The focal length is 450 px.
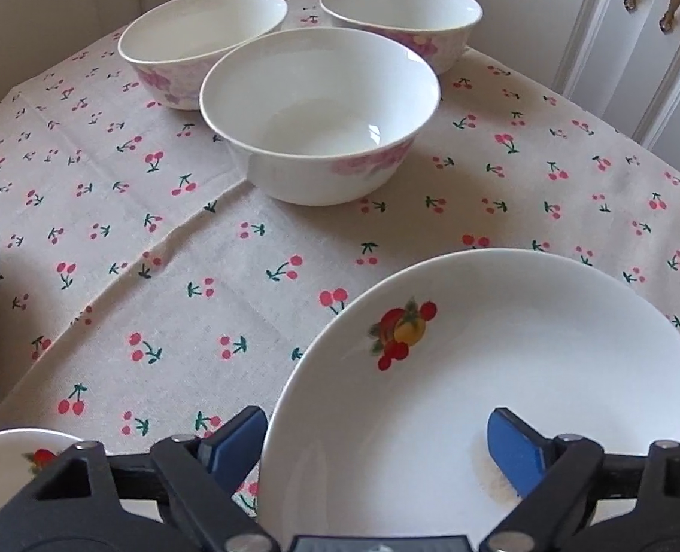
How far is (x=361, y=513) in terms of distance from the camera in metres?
0.132

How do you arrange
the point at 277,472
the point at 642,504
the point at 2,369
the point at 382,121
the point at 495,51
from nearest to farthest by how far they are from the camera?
the point at 642,504
the point at 277,472
the point at 2,369
the point at 382,121
the point at 495,51

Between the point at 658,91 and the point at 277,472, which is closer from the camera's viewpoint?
the point at 277,472

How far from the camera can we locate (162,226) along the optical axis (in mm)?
216

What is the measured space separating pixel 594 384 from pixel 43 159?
1.150ft

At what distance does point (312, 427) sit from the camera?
0.449 ft

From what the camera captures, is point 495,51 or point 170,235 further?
point 495,51

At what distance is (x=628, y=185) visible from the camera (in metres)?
0.240

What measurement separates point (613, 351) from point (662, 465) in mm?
95

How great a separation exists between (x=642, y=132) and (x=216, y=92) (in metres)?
0.662

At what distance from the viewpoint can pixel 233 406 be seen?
168mm

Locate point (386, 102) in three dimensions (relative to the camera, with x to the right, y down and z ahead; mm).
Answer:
(23, -94, 227)

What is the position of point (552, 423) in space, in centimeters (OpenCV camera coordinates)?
(8.1, 5.6, 15.0)

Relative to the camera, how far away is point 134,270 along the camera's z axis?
0.197 metres

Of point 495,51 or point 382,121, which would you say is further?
point 495,51

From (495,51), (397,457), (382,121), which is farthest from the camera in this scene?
(495,51)

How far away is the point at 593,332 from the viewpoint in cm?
15.8

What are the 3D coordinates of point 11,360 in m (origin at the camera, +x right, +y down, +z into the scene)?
(-0.166, 0.038, 0.177)

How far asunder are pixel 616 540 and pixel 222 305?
0.173m

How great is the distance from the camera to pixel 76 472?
0.081 m

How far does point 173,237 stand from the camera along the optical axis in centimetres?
20.8

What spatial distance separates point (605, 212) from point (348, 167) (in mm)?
158

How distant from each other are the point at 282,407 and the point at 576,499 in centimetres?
8.9
